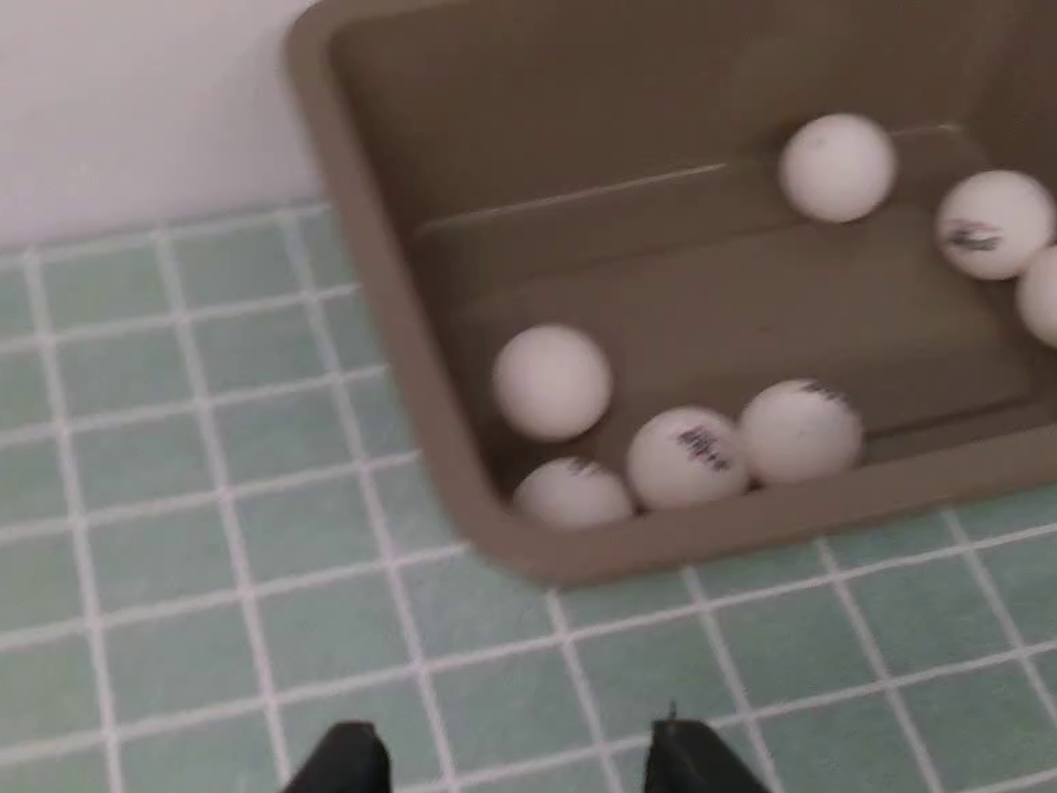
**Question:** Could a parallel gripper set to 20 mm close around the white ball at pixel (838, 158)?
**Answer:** no

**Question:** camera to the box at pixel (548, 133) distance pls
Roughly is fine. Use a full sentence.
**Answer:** The box at pixel (548, 133) is at a depth of 456 mm.

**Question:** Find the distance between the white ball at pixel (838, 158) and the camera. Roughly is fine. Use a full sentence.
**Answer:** The camera's distance to the white ball at pixel (838, 158) comes out to 459 mm.

